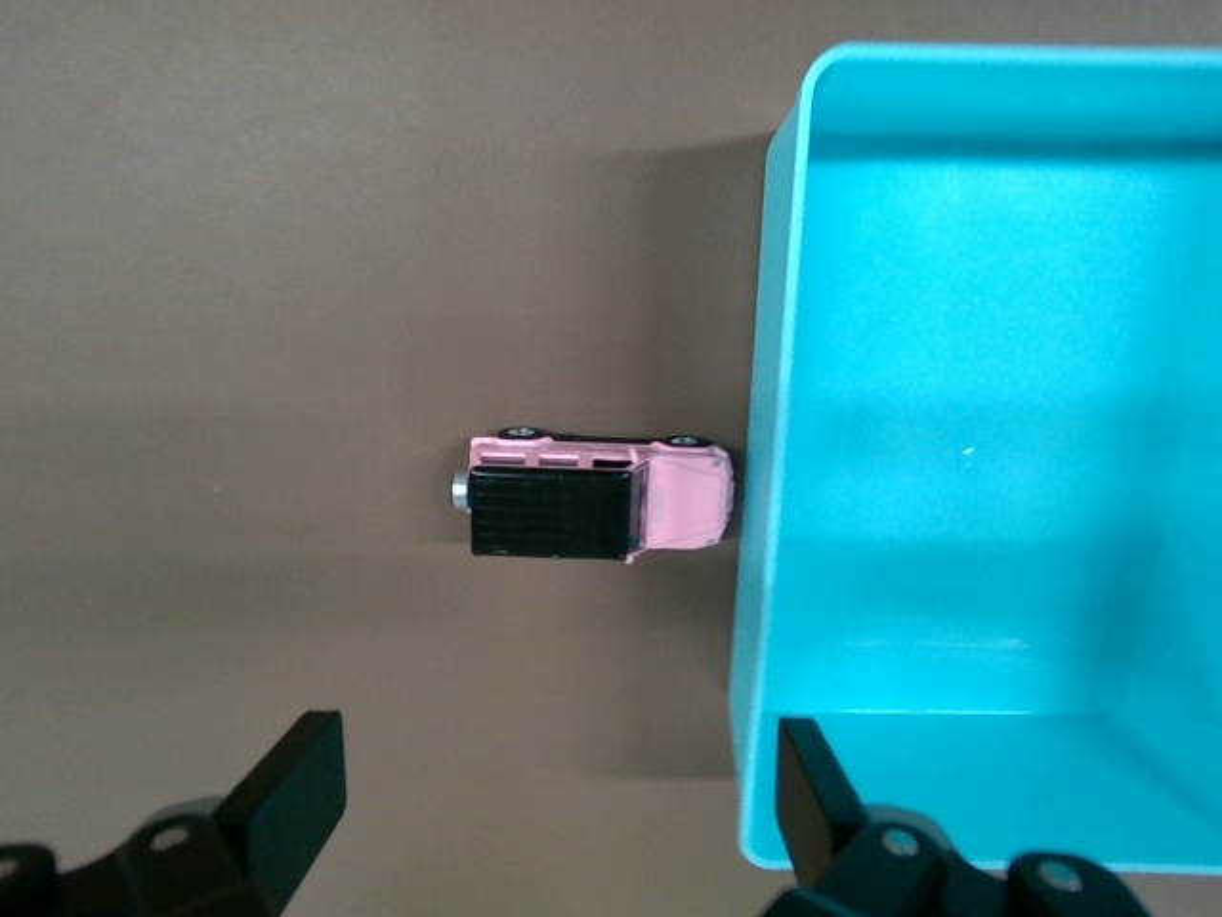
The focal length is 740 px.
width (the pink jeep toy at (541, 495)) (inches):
2.2
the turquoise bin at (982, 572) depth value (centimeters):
38.6
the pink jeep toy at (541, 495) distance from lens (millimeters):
335
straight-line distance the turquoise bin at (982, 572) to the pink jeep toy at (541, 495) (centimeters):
23.6
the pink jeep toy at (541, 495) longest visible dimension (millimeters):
132
